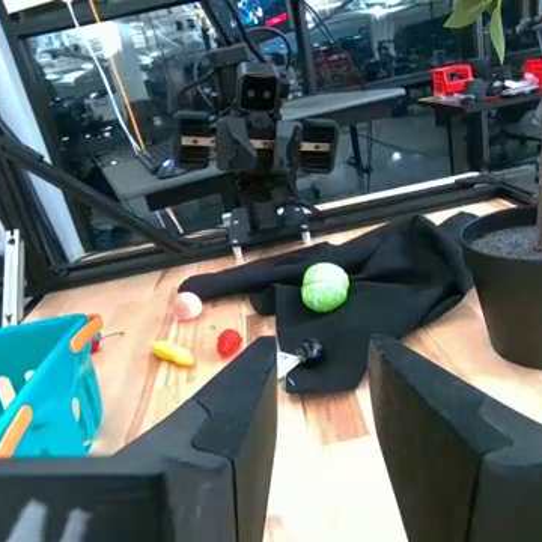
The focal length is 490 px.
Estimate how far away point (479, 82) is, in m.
2.428
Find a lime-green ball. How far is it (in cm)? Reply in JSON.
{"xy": [325, 277], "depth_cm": 50.6}
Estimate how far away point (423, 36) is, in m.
3.118
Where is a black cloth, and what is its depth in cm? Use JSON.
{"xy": [402, 262], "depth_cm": 53.8}
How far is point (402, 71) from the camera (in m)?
3.170
